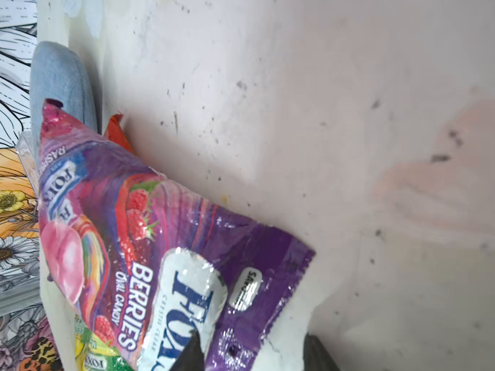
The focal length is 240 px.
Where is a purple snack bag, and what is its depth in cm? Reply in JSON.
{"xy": [162, 265], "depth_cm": 10.8}
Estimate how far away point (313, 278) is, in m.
0.093
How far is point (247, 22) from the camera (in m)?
0.092
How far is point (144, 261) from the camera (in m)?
0.111
